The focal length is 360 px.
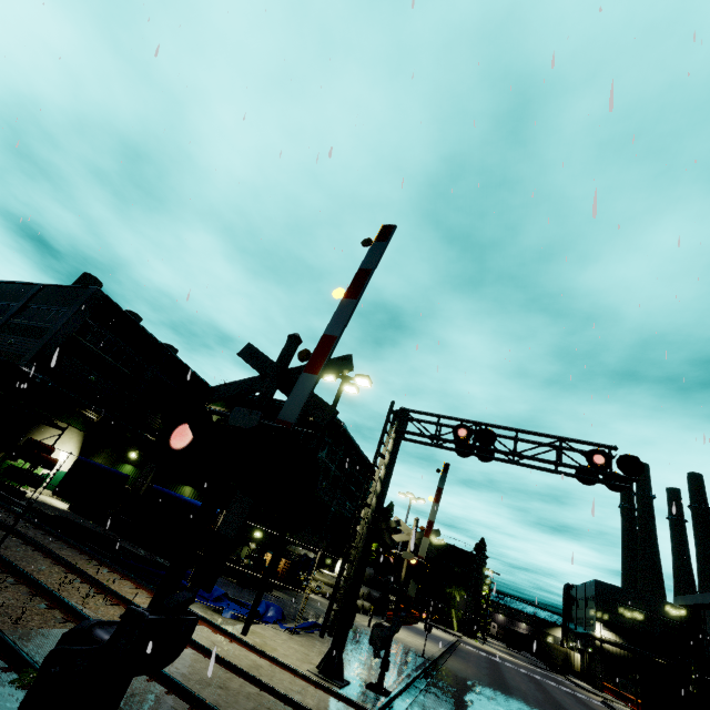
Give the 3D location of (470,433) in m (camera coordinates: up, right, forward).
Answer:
(-2.78, 4.13, 12.64)

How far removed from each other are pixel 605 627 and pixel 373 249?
266 ft

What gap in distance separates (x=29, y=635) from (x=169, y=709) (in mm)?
2973

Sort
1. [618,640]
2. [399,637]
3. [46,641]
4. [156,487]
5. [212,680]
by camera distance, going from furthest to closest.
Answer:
1. [618,640]
2. [399,637]
3. [156,487]
4. [212,680]
5. [46,641]

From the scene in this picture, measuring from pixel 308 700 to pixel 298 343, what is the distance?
8973 millimetres

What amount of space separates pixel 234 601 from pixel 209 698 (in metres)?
9.93

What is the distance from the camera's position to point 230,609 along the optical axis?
1351 cm

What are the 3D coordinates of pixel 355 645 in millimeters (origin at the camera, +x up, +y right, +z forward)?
(-13547, 26, 16578)

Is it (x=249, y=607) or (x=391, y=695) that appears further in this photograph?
(x=249, y=607)

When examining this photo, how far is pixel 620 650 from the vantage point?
56125 mm

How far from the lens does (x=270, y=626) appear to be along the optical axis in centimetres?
1362

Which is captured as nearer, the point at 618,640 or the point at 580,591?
the point at 618,640

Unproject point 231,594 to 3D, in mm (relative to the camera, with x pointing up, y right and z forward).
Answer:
(-12069, -6245, 17922)

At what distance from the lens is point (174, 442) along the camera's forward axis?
13.3 ft

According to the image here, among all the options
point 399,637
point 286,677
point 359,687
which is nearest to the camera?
point 286,677

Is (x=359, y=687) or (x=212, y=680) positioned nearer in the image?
(x=212, y=680)

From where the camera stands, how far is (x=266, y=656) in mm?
9914

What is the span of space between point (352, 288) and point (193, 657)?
30.4 feet

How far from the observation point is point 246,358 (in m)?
5.09

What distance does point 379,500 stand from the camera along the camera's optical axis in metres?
12.7

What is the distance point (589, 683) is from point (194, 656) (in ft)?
270

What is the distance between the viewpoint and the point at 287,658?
10.8m

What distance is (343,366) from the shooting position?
4.48 m
